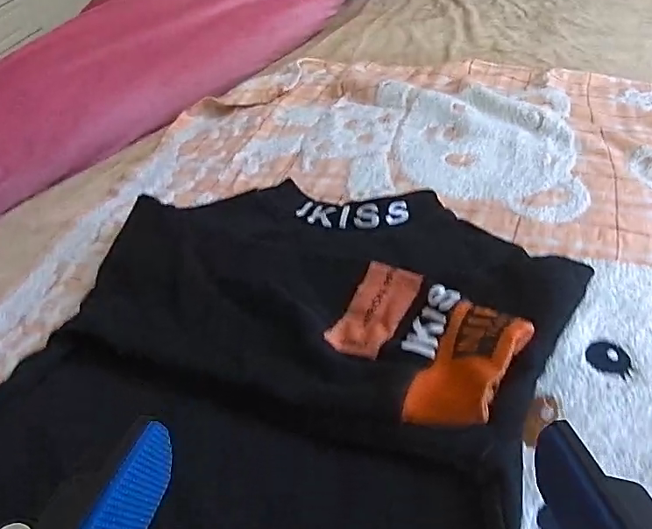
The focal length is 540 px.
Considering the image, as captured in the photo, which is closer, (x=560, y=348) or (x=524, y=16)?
(x=560, y=348)

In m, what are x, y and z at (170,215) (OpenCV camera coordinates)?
(-0.136, -0.044, 0.458)

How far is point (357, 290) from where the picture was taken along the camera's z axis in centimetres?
36.5

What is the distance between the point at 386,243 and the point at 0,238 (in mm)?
522

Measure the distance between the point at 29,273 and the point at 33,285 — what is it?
0.03 metres

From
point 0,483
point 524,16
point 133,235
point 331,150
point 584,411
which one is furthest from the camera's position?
point 524,16

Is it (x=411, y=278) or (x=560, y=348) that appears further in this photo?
(x=411, y=278)

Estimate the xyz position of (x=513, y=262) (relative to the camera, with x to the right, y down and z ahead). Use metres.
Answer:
(0.126, -0.002, 0.347)

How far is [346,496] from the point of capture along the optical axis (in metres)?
0.26

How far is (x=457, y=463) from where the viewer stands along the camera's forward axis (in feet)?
0.83

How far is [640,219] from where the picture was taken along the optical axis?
38.0 cm

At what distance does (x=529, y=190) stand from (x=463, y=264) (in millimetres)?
126

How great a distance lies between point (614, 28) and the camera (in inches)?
28.41

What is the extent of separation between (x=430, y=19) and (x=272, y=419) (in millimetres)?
801

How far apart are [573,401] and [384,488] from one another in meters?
0.12

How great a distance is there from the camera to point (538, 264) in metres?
0.34

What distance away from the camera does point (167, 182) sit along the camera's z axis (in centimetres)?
59.5

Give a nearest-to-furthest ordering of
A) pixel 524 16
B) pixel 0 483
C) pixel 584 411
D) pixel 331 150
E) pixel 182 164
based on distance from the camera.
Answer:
pixel 584 411
pixel 0 483
pixel 331 150
pixel 182 164
pixel 524 16

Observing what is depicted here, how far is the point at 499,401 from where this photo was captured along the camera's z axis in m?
0.28

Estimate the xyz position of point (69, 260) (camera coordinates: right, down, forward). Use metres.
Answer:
(-0.268, -0.006, 0.519)

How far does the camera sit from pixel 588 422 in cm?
26.7

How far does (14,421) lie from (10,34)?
7.762 feet

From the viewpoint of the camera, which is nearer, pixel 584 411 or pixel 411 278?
pixel 584 411
